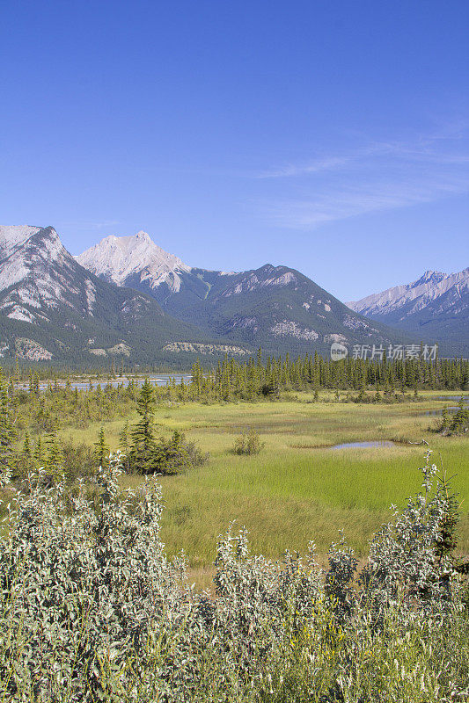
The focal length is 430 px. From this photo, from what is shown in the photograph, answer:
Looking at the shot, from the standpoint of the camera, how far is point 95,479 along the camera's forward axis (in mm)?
5629

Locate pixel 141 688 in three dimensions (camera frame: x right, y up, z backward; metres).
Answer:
(-0.94, -3.41, -4.33)

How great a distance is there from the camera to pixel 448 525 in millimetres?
8109

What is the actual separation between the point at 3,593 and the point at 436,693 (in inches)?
183

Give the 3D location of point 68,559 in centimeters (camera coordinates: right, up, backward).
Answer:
(-203, -255, -524)

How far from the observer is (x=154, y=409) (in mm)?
28453

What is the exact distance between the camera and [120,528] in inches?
218

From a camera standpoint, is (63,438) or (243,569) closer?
(243,569)

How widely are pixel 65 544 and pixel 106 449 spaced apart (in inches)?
794

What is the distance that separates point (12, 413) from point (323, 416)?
1476 inches

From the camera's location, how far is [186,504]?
58.7 feet

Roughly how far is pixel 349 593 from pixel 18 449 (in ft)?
107

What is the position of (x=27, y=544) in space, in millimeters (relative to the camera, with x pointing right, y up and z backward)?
(-2499, -2334, -5180)

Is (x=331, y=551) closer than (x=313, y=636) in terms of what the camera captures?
No

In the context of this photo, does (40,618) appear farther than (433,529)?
No

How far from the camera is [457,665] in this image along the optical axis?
5000 mm

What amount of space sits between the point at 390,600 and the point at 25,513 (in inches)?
192

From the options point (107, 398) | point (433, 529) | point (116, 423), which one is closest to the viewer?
point (433, 529)

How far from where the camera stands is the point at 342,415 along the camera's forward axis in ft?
196

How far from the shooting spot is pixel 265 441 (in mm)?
37094

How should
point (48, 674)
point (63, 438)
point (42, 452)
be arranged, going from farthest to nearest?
point (63, 438), point (42, 452), point (48, 674)

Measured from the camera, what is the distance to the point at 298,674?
4609 mm

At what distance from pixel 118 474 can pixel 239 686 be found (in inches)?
108
